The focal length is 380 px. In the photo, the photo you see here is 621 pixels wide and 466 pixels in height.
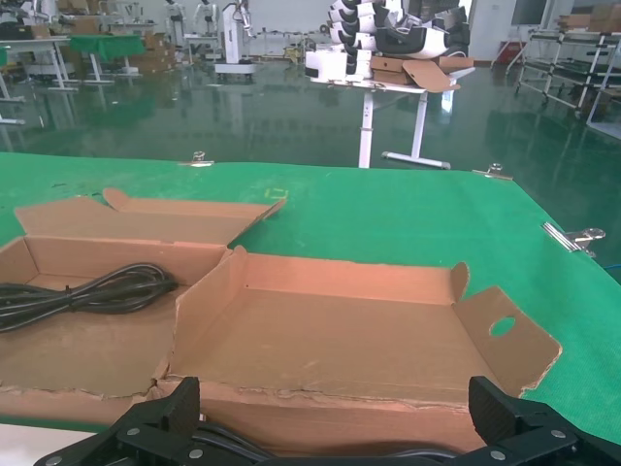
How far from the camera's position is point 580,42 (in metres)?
3.823

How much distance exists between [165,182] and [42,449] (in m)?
0.502

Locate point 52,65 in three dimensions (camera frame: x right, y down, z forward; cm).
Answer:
(-320.0, -209.2, 463.0)

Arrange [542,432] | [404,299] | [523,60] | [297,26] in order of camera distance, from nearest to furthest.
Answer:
[542,432]
[404,299]
[523,60]
[297,26]

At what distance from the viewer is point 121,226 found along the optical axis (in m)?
0.487

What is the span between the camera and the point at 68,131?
3.299 m

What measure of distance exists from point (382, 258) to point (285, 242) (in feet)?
0.420

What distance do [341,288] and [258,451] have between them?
0.202 metres

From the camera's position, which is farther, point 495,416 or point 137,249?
point 137,249

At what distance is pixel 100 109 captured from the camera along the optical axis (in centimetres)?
387.2

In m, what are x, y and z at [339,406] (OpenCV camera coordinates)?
(0.017, 0.106, 0.236)

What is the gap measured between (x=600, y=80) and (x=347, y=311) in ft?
14.526

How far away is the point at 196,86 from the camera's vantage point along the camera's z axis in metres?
4.619

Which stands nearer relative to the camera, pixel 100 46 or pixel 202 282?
pixel 202 282

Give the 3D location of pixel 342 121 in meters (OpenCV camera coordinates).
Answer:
(0.271, -1.041, 3.491)

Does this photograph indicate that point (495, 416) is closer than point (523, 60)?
Yes

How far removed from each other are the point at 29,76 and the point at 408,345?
587.8 cm

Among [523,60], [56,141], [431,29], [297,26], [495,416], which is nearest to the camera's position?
[495,416]

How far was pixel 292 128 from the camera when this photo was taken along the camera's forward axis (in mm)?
3330

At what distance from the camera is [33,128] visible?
11.059 ft

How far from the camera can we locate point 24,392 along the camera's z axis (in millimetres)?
255

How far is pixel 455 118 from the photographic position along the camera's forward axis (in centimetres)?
359.0

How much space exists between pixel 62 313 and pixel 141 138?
123.63 inches
